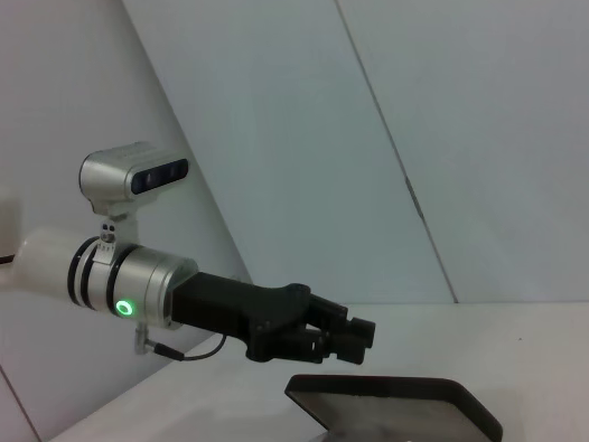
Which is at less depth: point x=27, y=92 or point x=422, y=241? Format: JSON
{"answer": "point x=422, y=241"}
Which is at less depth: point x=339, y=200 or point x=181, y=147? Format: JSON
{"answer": "point x=339, y=200"}
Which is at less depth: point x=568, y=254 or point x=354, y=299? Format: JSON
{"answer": "point x=568, y=254"}
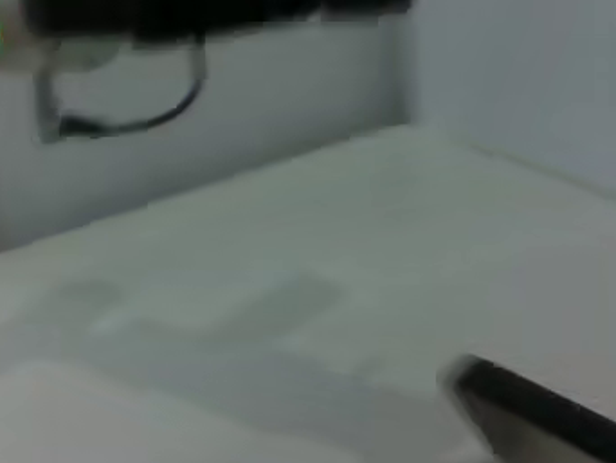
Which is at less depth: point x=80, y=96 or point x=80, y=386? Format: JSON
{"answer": "point x=80, y=386"}
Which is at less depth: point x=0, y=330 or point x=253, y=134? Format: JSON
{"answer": "point x=0, y=330"}
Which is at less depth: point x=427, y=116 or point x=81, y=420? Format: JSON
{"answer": "point x=81, y=420"}
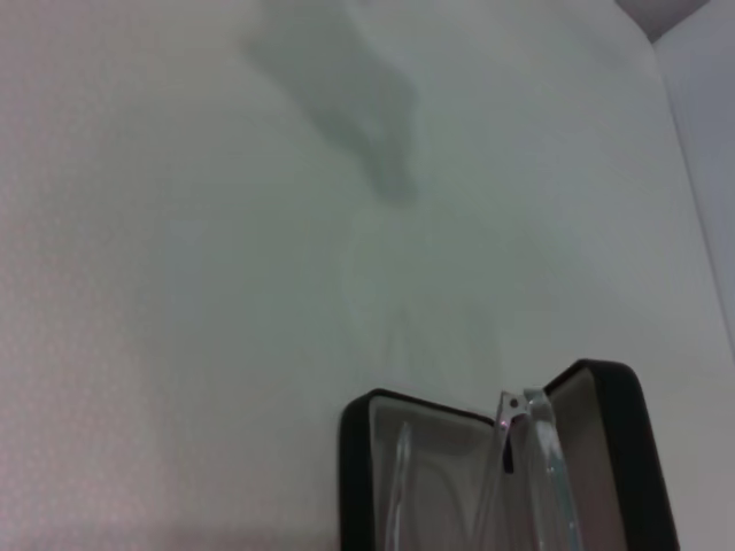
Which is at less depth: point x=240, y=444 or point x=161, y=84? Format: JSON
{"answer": "point x=240, y=444"}
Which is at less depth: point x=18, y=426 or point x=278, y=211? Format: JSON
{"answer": "point x=18, y=426"}
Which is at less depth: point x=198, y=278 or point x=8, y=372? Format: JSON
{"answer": "point x=8, y=372"}
